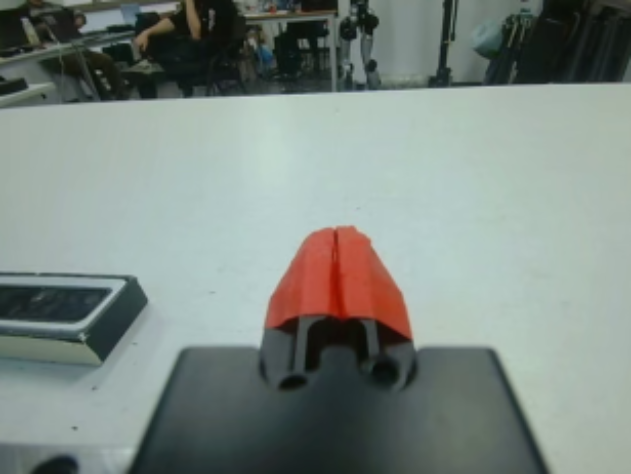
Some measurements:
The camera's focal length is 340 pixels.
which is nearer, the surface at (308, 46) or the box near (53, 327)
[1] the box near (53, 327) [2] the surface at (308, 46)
[1] the box near (53, 327)
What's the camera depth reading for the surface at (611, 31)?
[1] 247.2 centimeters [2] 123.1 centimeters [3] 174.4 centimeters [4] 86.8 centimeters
[3] 174.4 centimeters
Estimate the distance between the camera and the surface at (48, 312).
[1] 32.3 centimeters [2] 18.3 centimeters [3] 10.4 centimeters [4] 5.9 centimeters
[2] 18.3 centimeters
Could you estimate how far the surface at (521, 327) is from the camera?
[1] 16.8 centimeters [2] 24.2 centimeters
[1] 16.8 centimeters
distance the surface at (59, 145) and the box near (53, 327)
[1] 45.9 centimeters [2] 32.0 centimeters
[1] 45.9 centimeters
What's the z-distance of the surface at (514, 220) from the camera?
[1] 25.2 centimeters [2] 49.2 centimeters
[1] 25.2 centimeters
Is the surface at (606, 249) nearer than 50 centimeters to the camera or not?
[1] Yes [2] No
[1] Yes
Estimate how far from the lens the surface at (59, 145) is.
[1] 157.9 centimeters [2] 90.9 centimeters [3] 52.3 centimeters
[3] 52.3 centimeters
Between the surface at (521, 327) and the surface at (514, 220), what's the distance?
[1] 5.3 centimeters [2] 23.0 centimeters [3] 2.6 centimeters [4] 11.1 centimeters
[4] 11.1 centimeters
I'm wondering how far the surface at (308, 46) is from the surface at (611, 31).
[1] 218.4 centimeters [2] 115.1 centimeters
[1] 218.4 centimeters
